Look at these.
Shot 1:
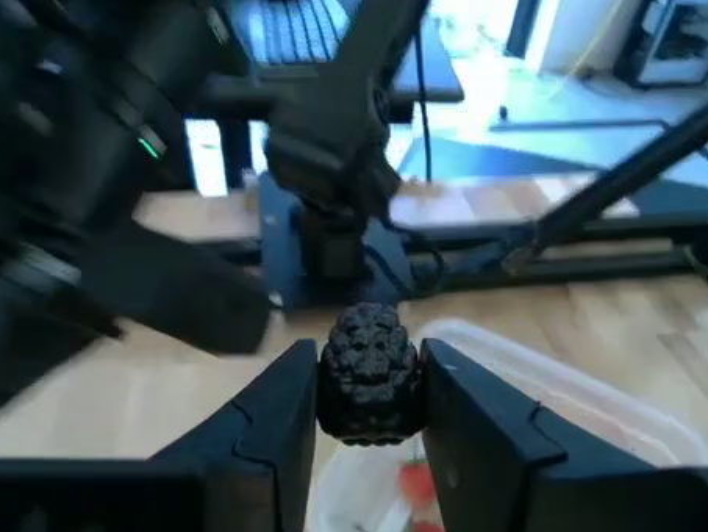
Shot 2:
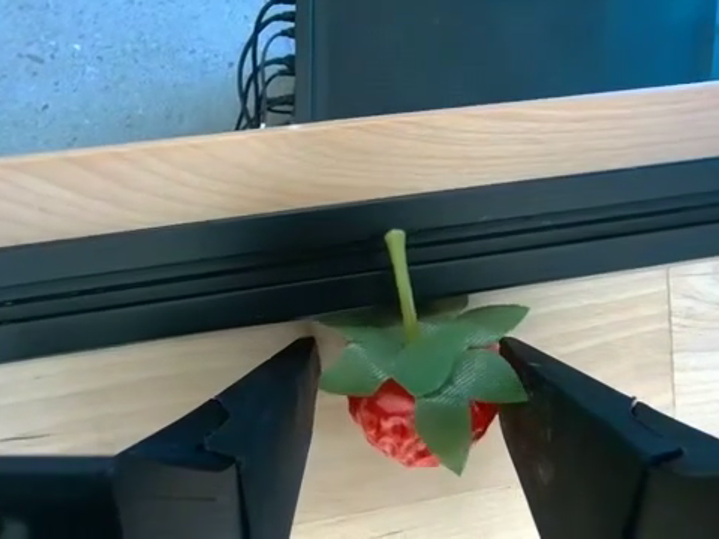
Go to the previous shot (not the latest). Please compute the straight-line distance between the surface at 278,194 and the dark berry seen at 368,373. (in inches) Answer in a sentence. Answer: The real-world distance between the surface at 278,194 and the dark berry seen at 368,373 is approximately 16.5 inches.
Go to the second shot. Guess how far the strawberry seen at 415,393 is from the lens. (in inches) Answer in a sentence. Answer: The camera is separated from the strawberry seen at 415,393 by 3.2 inches.
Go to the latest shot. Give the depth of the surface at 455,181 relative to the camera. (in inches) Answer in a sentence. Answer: In camera coordinates, the surface at 455,181 has a depth of 4.3 inches.
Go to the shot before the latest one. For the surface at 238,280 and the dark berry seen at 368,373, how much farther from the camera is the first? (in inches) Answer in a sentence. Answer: The depth offset of the surface at 238,280 relative to the dark berry seen at 368,373 is 3.1 inches.
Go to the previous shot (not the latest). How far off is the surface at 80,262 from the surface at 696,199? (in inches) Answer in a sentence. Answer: In the real scene, the surface at 696,199 and the surface at 80,262 are separated by 22.4 inches, point to point.
